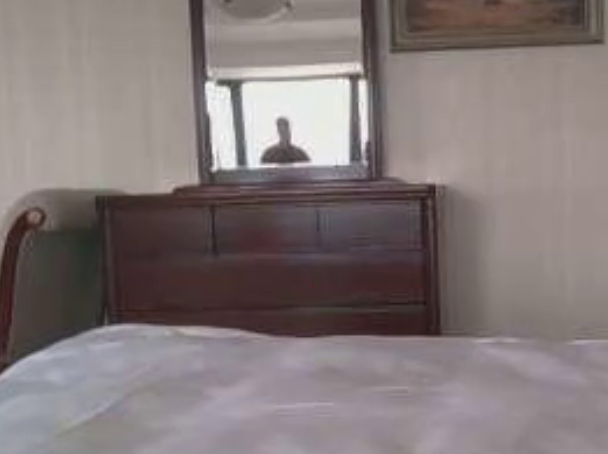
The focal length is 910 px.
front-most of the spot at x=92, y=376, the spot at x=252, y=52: spot at x=92, y=376
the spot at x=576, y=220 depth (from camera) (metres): 3.4
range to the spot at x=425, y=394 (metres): 1.1
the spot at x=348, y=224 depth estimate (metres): 3.1
